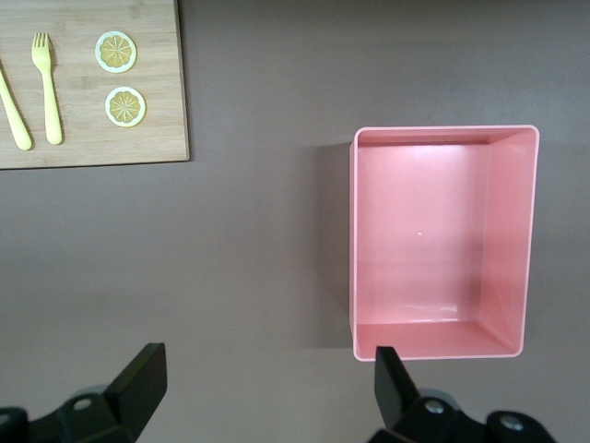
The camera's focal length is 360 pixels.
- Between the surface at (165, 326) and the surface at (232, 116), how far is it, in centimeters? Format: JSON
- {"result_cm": 36.1}
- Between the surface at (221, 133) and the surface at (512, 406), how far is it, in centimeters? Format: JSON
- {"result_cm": 68.2}
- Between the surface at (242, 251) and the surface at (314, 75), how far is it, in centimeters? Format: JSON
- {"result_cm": 29.6}
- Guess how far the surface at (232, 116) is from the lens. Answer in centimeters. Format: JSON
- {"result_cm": 54.7}
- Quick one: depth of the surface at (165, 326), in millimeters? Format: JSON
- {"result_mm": 597}
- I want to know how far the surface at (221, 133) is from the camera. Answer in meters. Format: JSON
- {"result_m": 0.551}
